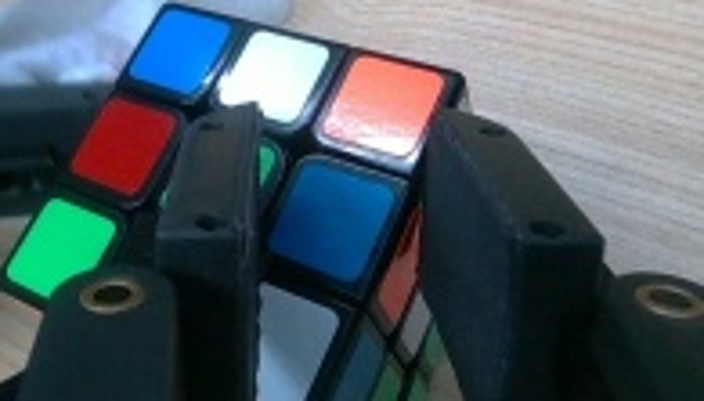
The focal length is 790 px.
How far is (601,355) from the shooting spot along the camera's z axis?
7.2cm

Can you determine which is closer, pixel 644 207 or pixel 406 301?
pixel 406 301

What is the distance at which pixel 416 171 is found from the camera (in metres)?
0.097

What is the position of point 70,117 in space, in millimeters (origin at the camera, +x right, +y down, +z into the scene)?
(-44, -13, 118)

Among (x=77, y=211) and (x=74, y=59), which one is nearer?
(x=77, y=211)

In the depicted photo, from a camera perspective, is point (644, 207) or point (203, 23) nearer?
point (203, 23)

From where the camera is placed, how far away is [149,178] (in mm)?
99

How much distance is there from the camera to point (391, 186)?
9.5 cm

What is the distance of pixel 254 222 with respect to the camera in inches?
3.16

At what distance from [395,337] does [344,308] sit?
1.5 cm

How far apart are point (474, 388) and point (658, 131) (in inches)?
3.88

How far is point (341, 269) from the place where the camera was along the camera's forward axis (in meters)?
0.093

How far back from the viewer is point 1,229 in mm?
189

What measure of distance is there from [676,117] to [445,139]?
92 millimetres

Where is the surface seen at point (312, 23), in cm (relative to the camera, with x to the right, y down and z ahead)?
(-1.0, -4.4, 19.4)

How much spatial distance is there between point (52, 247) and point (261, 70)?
3.6 cm

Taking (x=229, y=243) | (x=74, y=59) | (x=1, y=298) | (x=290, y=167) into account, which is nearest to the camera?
(x=229, y=243)

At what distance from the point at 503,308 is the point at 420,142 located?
28mm

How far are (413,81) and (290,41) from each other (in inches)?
0.71

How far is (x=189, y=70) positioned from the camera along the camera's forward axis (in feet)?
0.353

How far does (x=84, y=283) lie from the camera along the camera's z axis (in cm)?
6.8

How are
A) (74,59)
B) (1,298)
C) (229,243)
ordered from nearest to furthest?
(229,243), (74,59), (1,298)

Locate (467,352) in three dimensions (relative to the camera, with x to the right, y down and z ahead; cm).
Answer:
(1.2, 1.6, 8.7)
